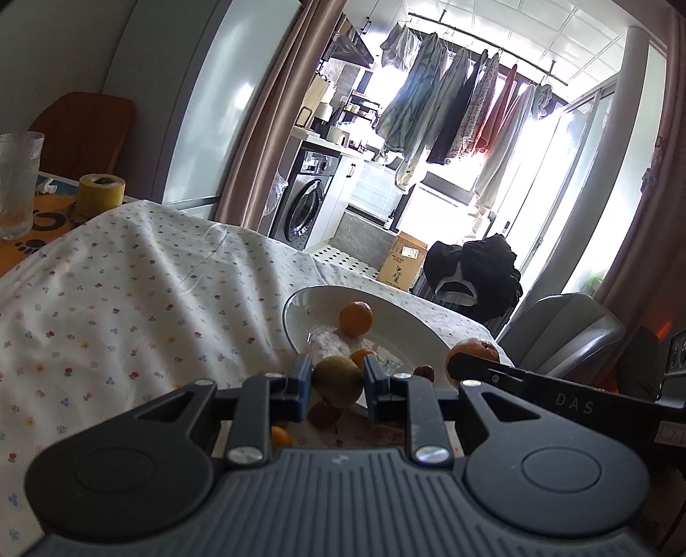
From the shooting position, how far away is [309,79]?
1.10 meters

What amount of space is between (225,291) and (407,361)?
222 mm

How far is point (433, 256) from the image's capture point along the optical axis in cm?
126.7

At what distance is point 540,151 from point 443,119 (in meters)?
0.75

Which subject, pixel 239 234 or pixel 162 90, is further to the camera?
pixel 162 90

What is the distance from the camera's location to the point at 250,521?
4.1 centimetres

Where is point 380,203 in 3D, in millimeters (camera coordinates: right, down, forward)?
(392, -756, 2826)

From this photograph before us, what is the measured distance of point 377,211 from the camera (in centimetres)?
285.5

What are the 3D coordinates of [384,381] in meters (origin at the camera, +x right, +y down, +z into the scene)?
(0.016, 0.033, 0.108)

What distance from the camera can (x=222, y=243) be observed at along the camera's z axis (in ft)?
1.49

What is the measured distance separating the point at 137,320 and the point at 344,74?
2.96 metres

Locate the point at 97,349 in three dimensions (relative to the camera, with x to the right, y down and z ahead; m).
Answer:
(-0.189, 0.050, 0.195)

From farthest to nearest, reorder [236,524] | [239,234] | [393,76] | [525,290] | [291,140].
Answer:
[393,76]
[291,140]
[525,290]
[239,234]
[236,524]

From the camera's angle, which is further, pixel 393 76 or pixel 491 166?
pixel 393 76

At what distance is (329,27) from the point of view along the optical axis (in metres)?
0.98

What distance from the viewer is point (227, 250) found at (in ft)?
1.45

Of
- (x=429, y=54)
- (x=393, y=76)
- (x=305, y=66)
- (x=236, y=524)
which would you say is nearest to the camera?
(x=236, y=524)

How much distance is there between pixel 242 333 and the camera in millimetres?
291

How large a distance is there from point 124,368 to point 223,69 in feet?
3.10

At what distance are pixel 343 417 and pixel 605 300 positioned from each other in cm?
114.0

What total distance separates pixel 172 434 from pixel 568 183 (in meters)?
1.82

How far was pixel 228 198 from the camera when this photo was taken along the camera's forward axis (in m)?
1.14

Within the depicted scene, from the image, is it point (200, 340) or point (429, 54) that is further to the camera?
point (429, 54)
